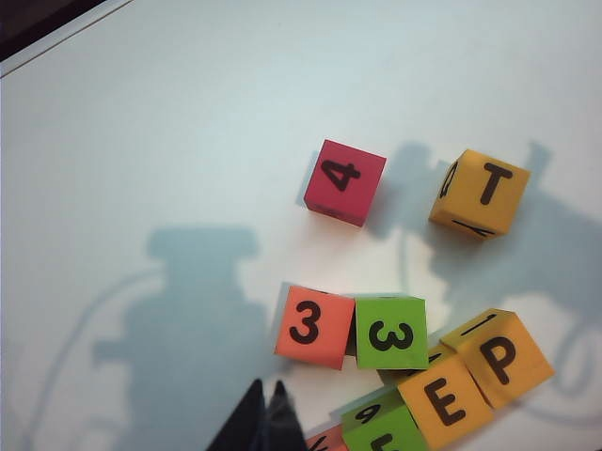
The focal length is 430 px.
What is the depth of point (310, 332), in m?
0.315
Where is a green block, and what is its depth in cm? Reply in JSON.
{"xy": [389, 323], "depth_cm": 31.2}
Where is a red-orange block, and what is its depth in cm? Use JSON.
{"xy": [316, 318], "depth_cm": 31.6}
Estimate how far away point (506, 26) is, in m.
0.386
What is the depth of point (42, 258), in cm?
38.8
